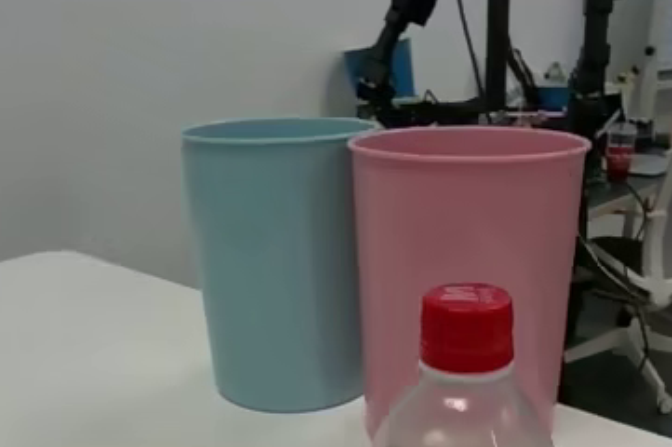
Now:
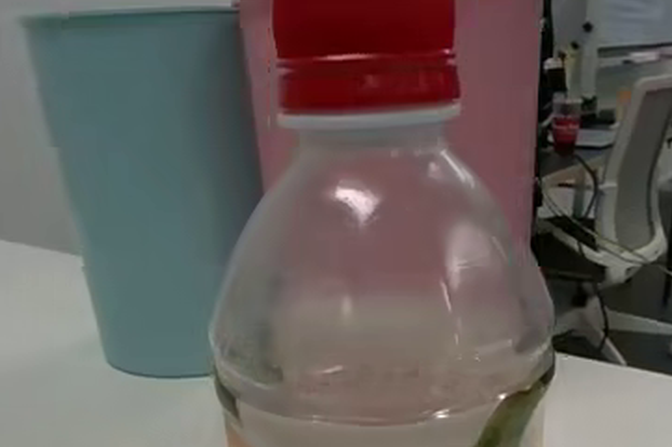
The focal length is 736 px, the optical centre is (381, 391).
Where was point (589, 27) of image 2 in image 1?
[650, 50]
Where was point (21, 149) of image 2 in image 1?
[113, 162]
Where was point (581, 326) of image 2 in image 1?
[623, 345]
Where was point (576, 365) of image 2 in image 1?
[598, 424]
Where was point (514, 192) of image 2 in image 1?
[554, 300]
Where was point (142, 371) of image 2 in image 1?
[249, 405]
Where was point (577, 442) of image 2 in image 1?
out of view
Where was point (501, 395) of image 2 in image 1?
out of view
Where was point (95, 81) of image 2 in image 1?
[236, 189]
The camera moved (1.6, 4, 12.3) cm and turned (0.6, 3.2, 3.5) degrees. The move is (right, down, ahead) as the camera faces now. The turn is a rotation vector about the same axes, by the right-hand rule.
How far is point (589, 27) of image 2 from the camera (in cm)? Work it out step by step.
In image 1: (650, 50)
Lens distortion: small
Without the rotation = (650, 50) rotated by (-0.6, -3.2, -3.5) degrees = (583, 51)
Shift in y = 51 − 27 = 24 px
Pixels from centre = 51 − 391 = -340 px
Depth = (focal length × move down − pixels from centre × move ahead) ÷ shift = (736 × 4 − (-340) × 12.3) ÷ 24 = (2944 − (-4182)) ÷ 24 = 7126 ÷ 24 = 296.9 cm
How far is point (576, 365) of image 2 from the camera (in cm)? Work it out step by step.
In image 1: (598, 424)
Lens distortion: small
Without the rotation = (598, 424) rotated by (-0.6, -3.2, -3.5) degrees = (556, 419)
Shift in y = 419 − 365 = 54 px
Pixels from centre = 419 − 391 = 28 px
Depth = (focal length × move down − pixels from centre × move ahead) ÷ shift = (736 × 4 − 28 × 12.3) ÷ 54 = (2944 − 344.4) ÷ 54 = 2599.6 ÷ 54 = 48.1 cm
